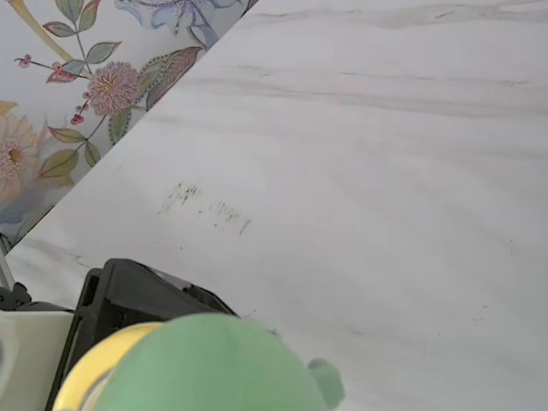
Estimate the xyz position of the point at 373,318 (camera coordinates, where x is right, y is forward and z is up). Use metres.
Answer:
(0.087, 0.459, -0.097)

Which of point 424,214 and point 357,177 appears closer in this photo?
point 424,214

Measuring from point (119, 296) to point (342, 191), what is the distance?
1.170ft

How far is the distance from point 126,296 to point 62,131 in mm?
579

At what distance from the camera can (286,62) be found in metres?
0.660

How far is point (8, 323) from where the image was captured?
16.7 centimetres

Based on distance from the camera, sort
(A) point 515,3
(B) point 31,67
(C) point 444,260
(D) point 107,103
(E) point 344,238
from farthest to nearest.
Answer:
1. (D) point 107,103
2. (B) point 31,67
3. (A) point 515,3
4. (E) point 344,238
5. (C) point 444,260

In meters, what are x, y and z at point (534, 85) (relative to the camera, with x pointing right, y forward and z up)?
(0.257, 0.526, 0.114)

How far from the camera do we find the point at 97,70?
0.692 metres

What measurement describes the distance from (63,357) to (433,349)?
320 mm

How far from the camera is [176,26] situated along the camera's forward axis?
74.3cm

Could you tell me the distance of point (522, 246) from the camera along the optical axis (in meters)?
0.451

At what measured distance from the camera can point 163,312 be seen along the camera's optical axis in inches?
8.13

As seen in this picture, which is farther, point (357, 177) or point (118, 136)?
point (118, 136)

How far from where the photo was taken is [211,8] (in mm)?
769

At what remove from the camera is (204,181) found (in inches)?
23.82

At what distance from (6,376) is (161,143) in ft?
1.718

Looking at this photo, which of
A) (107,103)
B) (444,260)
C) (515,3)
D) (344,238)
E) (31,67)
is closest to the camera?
(444,260)

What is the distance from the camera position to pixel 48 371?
21.0 cm

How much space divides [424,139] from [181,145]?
31.1 centimetres

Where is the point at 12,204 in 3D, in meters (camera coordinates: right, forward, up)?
(-0.426, 0.710, 0.002)

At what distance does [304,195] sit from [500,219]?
0.623 feet

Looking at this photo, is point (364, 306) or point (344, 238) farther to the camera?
point (344, 238)
